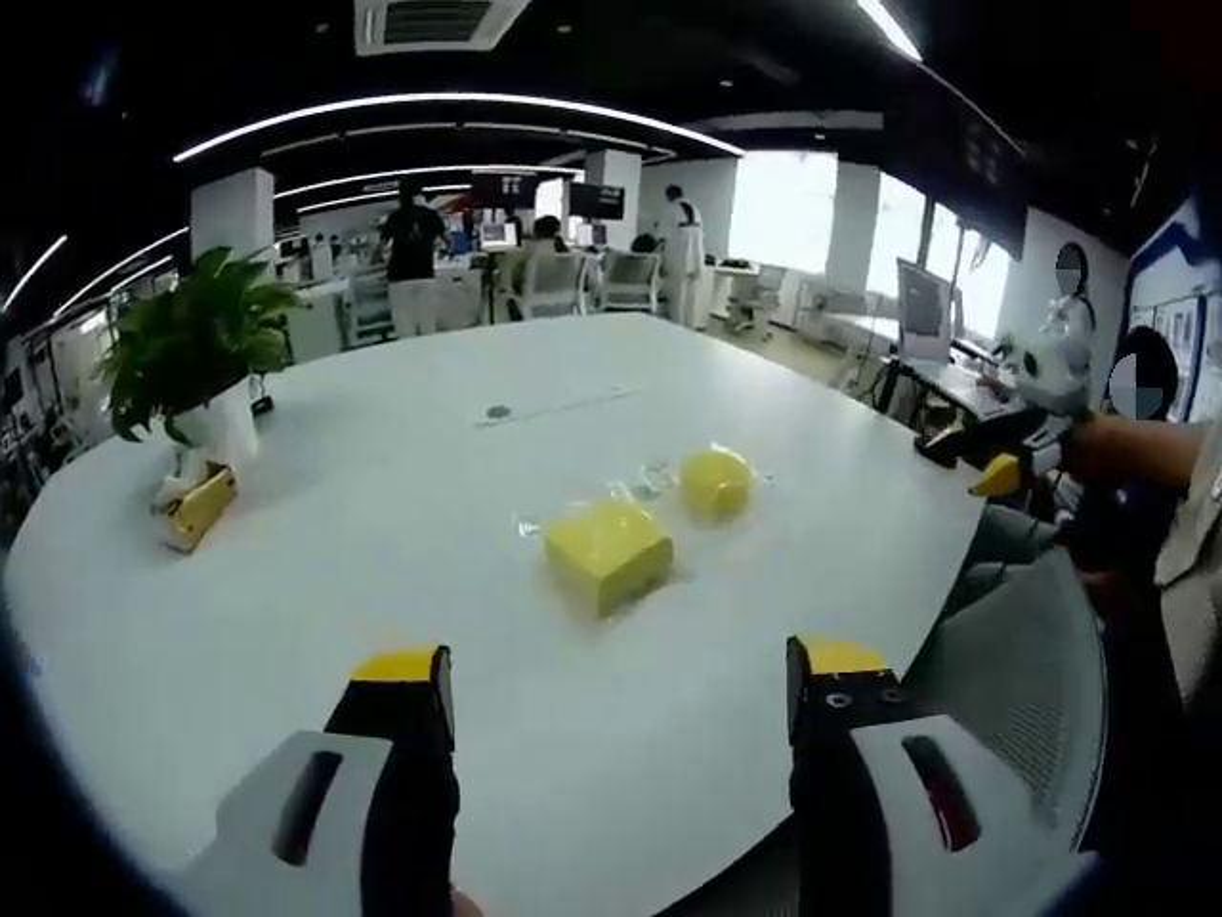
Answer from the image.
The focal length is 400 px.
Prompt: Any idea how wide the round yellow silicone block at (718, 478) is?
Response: 3.3 inches.

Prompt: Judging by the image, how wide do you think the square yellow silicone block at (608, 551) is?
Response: 3.9 inches.

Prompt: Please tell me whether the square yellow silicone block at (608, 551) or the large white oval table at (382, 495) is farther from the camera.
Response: The large white oval table.

